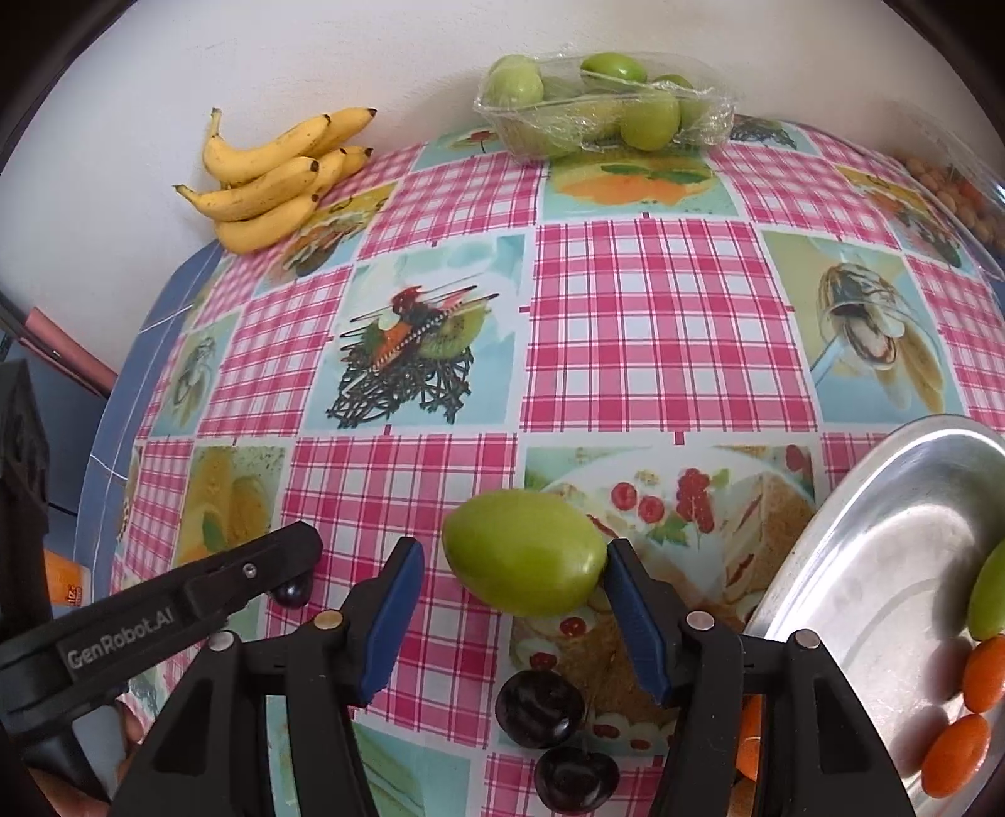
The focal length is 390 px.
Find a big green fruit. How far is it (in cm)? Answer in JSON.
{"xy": [525, 551], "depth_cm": 10.1}
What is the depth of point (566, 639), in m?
0.121
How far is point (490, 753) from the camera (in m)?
0.109
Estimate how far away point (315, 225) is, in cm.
28.9
